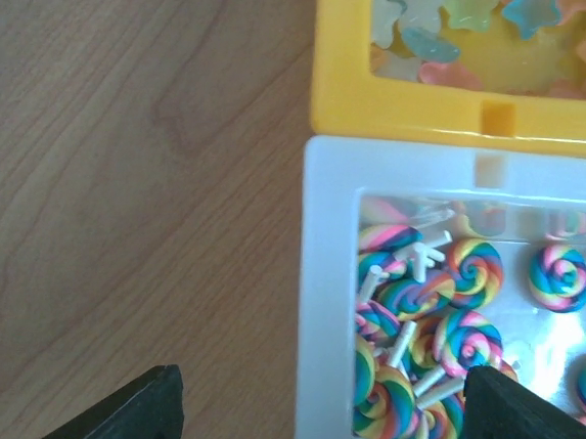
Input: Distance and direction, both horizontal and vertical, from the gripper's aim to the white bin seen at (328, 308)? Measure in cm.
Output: 0.1 right; 3.1 up
